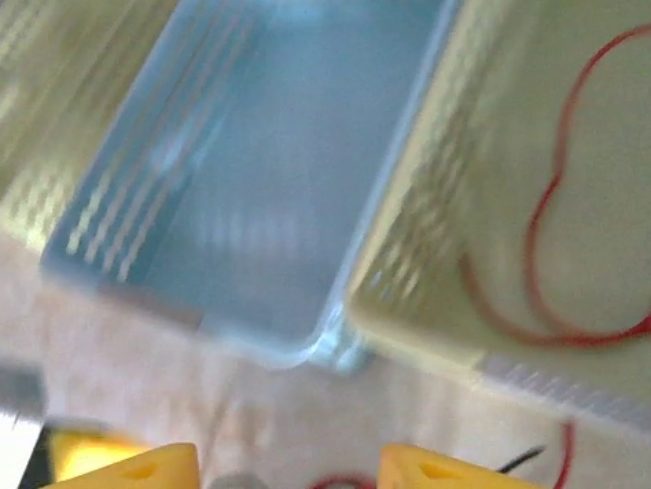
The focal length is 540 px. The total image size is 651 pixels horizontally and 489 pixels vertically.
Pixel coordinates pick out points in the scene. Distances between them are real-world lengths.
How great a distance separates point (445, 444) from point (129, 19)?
0.388 metres

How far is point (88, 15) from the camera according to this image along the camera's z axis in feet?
1.935

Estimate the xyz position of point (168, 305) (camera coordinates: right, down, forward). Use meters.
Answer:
(-0.081, 0.031, 0.271)

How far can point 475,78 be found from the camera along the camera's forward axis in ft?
1.008

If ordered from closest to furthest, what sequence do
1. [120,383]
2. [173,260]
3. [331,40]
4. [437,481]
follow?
[437,481], [120,383], [173,260], [331,40]

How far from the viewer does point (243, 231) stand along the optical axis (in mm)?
382

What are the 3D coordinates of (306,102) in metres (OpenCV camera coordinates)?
(-0.015, -0.107, 0.413)

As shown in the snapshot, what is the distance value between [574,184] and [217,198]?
239 mm

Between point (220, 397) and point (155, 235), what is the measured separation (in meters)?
0.140

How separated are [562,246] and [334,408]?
150mm

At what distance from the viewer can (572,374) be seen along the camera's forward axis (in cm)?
26.3

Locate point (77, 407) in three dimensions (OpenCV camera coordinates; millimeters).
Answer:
(-179, 117, 372)

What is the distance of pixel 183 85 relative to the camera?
40.5 centimetres

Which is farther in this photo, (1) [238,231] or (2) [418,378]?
(1) [238,231]

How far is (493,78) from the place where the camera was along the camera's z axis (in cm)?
33.3

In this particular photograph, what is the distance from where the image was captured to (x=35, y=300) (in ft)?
1.443

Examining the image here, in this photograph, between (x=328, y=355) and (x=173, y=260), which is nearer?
(x=328, y=355)

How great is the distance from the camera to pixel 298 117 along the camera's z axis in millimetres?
410

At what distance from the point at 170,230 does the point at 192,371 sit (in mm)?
117

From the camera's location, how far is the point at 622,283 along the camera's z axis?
0.274m

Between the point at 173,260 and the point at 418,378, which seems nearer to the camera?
the point at 418,378

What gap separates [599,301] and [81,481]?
10.37 inches

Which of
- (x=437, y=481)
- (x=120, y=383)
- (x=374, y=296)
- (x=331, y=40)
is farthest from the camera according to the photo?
(x=331, y=40)
